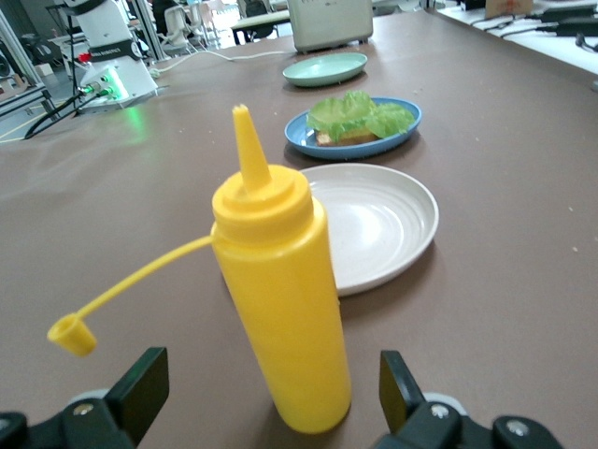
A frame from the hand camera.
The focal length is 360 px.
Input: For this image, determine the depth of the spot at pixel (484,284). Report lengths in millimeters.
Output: 272 millimeters
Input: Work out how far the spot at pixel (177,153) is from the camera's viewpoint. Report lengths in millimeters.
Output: 609 millimeters
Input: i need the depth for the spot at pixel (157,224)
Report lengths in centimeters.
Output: 43 centimeters
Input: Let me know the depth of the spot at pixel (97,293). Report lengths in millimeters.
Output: 342 millimeters
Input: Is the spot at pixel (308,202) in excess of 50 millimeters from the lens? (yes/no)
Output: yes
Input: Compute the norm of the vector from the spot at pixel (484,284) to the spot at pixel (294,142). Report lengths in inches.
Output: 12 inches
